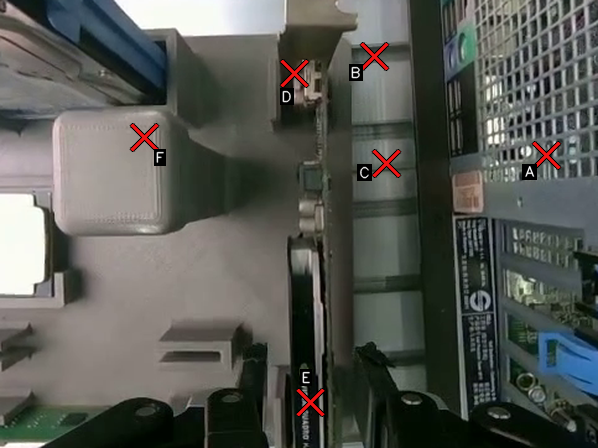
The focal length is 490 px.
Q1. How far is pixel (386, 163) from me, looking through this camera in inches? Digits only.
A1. 10.0

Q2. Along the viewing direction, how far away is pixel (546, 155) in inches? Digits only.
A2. 5.7

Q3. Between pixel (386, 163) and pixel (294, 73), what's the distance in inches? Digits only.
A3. 3.5

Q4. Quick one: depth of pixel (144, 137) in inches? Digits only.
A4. 4.3

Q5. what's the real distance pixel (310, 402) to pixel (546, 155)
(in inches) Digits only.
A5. 4.5

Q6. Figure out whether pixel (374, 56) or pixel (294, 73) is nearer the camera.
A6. pixel (294, 73)

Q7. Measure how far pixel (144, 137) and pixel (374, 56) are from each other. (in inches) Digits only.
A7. 6.8

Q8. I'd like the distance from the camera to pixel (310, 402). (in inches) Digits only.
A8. 7.0

